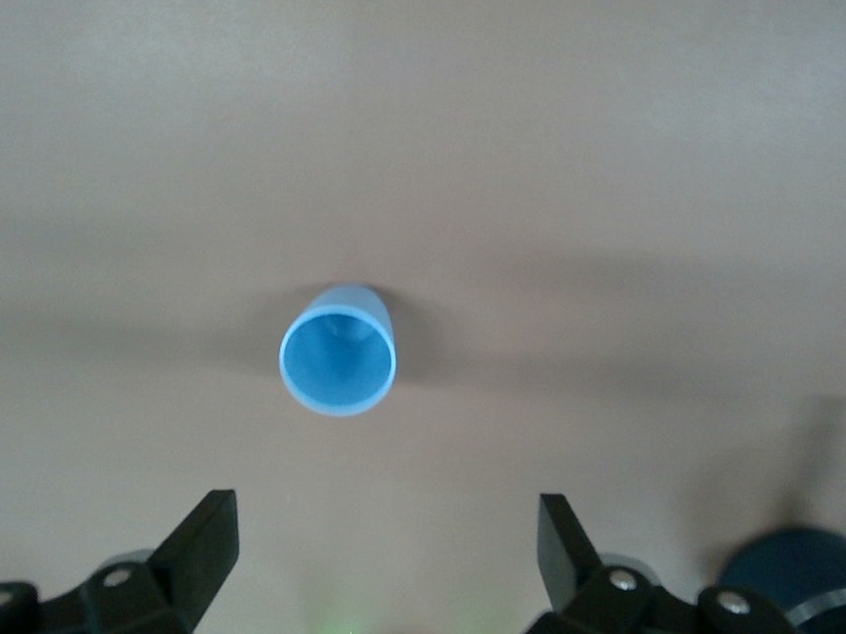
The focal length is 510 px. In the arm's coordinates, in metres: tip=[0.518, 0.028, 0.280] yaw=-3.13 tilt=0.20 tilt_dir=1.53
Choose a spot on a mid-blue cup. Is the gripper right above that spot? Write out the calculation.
Mid-blue cup: pixel (339, 350)
Where the gripper would land: (413, 285)
Error right in the image ≈ -0.062 m
Error up in the image ≈ -0.047 m
Image right, in the arm's axes = (cos(yaw), sin(yaw)) = (cos(-3.13), sin(-3.13)) = (-1.000, -0.012)
Image up, in the arm's axes = (-sin(yaw), cos(yaw)) = (0.012, -1.000)
Move = error right · image right + error up · image up = -0.062 · (-1.000, -0.012) + (-0.047) · (0.012, -1.000) = (0.061, 0.048) m
Target = tip + move = (0.518, 0.028) + (0.061, 0.048) = (0.579, 0.076) m
Distance to move = √(0.061² + 0.048²) = 0.078 m
Lined up (within 0.02 m)? 0.078 ≥ 0.02, so no
